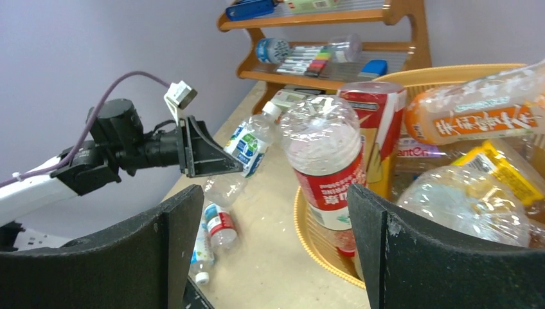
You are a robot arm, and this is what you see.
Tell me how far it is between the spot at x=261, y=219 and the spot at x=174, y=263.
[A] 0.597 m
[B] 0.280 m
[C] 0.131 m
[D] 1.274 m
A

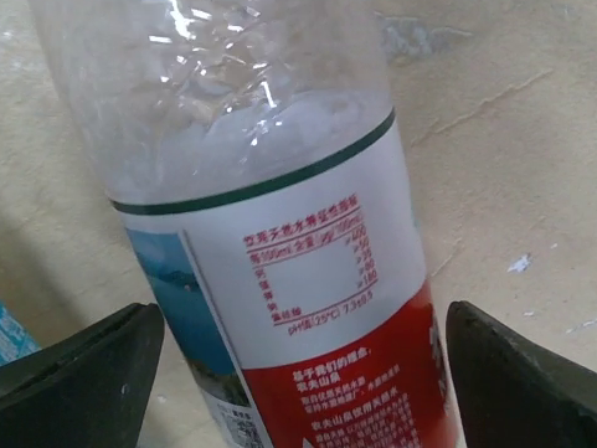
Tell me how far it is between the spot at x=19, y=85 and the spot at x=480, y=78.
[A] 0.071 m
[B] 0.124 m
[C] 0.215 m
B

